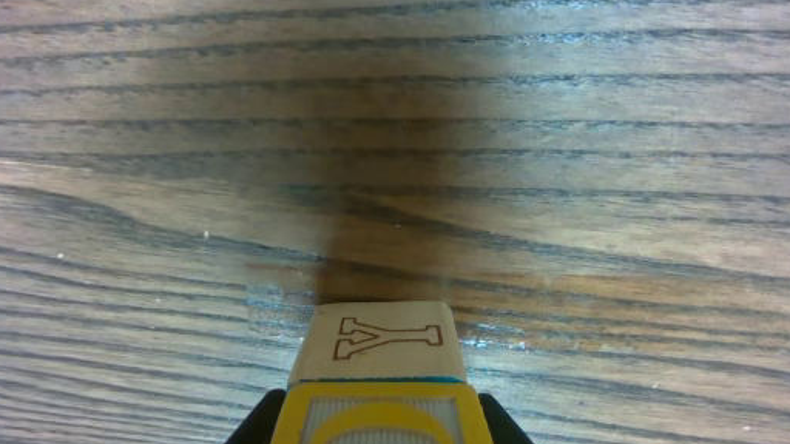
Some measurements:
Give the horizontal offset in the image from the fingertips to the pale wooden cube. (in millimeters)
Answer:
4 mm left
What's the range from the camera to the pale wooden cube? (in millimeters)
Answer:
approximately 94 mm
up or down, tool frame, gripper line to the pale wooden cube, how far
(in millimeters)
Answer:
14 mm up
